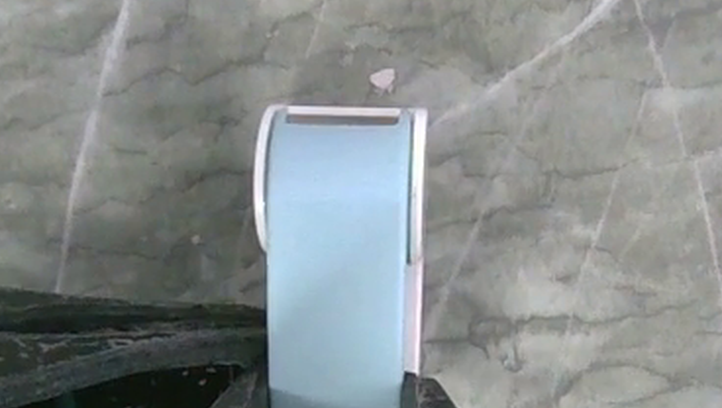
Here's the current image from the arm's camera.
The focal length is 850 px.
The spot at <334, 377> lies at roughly 13.6 cm from the camera.
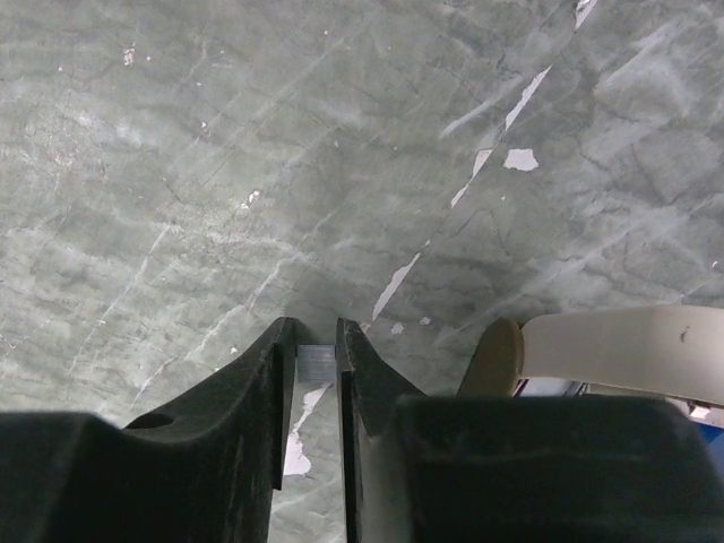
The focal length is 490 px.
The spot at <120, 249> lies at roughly 14.0 cm from the camera.
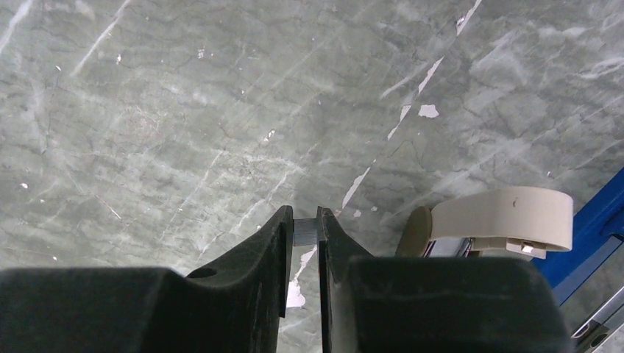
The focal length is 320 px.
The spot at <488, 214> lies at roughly 9.9 cm from the camera.
